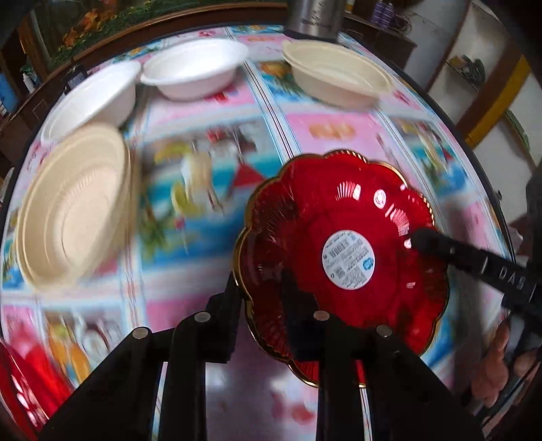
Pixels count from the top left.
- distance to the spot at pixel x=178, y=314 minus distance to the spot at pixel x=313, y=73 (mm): -40
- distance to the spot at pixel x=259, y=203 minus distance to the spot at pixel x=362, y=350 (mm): 62
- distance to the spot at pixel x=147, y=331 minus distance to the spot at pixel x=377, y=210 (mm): -80
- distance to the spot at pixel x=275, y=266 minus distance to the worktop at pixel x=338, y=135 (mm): -62
